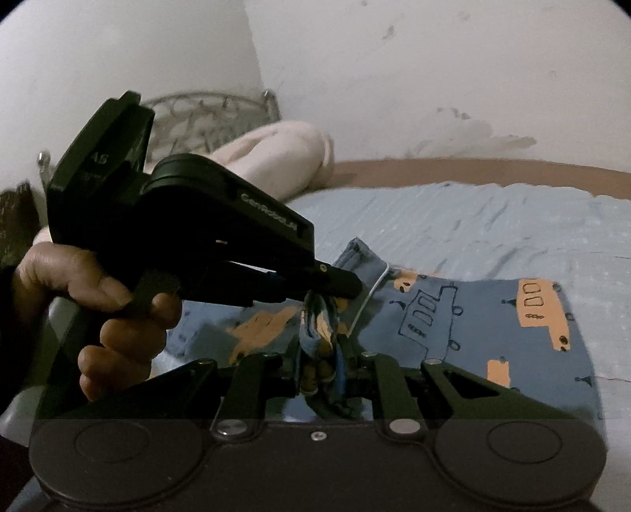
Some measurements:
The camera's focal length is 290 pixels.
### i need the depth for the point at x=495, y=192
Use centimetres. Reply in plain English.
From the viewpoint of this photo, the point at x=495, y=192 is 49 cm away.

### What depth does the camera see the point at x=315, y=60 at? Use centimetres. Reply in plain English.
The camera is separated from the point at x=315, y=60 by 139 cm.

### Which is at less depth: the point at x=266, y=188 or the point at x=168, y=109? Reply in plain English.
Of the point at x=266, y=188 and the point at x=168, y=109, the camera is closer to the point at x=266, y=188.

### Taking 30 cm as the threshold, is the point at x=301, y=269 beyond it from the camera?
no

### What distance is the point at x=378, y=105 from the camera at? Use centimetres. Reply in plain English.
From the look of it, the point at x=378, y=105 is 134 cm from the camera.

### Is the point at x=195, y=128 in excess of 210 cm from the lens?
no

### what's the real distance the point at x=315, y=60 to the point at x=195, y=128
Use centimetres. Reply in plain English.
Going straight from the point at x=315, y=60 to the point at x=195, y=128 covers 79 cm.

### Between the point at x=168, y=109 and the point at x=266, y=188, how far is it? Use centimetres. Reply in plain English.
From the point at x=266, y=188 to the point at x=168, y=109 it is 110 cm.

